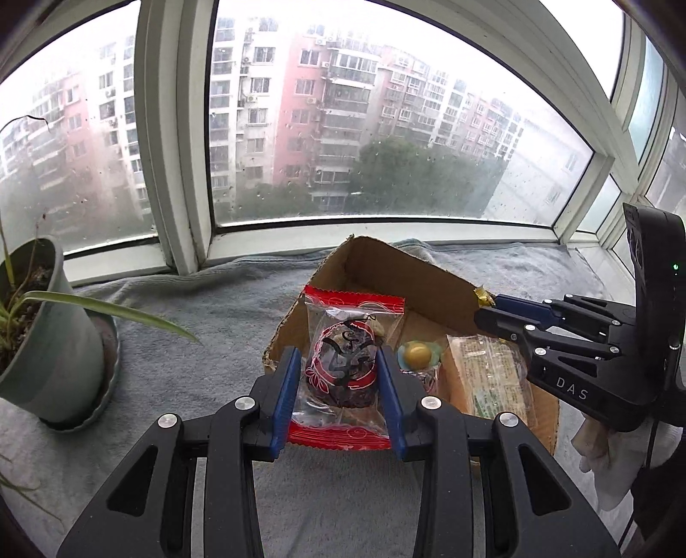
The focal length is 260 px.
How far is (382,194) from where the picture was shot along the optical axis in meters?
0.341

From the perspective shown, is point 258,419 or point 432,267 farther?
point 432,267

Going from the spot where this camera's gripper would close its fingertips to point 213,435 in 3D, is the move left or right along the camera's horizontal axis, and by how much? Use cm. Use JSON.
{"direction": "left", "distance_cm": 3.4}

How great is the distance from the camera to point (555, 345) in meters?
0.109

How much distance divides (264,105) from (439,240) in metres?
0.310

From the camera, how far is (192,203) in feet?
0.712

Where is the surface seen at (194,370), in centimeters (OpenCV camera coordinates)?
(-12.7, 7.5, 20.1)

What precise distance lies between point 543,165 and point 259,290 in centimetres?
57.6

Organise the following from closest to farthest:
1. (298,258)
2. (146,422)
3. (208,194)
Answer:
(146,422)
(208,194)
(298,258)

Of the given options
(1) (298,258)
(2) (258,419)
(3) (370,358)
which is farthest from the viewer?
(1) (298,258)

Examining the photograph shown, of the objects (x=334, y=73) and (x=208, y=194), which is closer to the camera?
(x=334, y=73)

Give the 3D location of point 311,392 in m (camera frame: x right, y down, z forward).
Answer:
(-0.012, 0.047, 0.110)

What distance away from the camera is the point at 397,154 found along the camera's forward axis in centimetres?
29.9

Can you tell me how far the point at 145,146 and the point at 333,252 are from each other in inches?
7.70

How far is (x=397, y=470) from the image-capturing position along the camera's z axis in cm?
17.5

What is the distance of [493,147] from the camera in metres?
0.324

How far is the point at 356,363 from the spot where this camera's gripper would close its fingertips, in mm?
23

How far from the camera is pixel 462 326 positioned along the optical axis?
10.90 inches

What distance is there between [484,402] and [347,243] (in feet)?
0.643

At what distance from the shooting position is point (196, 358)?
0.209 m

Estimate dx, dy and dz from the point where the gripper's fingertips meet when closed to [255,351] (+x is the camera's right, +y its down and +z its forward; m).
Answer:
(-0.075, 0.026, 0.097)

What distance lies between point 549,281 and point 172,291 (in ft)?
2.087

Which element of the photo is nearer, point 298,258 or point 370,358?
point 370,358

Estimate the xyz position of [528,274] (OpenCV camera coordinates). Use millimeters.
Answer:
(365, -22, 411)

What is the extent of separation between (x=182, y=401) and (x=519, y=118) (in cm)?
56.8

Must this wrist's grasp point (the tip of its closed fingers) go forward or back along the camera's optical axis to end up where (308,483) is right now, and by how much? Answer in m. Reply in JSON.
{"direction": "forward", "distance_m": 0.028}

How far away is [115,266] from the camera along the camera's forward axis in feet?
0.761
